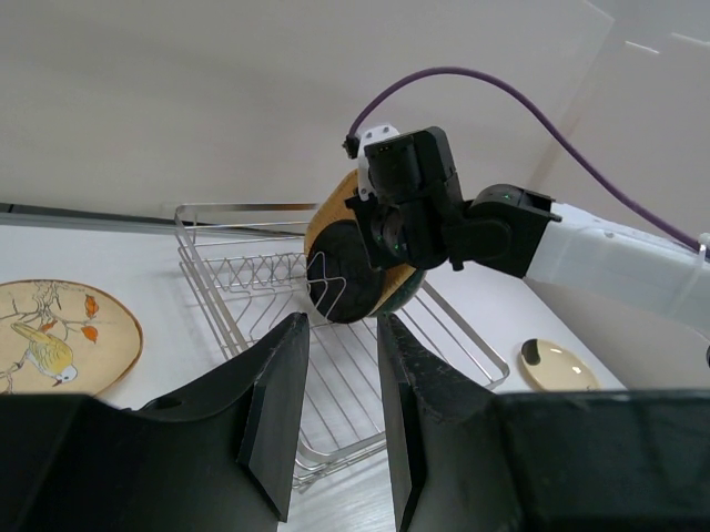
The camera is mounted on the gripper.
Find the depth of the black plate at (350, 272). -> 60.8 cm
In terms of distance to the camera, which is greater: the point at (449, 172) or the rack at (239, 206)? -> the rack at (239, 206)
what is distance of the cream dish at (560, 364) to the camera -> 77.8 cm
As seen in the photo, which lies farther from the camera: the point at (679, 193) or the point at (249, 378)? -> the point at (679, 193)
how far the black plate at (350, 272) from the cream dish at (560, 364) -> 44.6 cm
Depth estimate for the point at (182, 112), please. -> 63.9 cm
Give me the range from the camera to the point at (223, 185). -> 73.5 cm
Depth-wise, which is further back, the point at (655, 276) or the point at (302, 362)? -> the point at (655, 276)
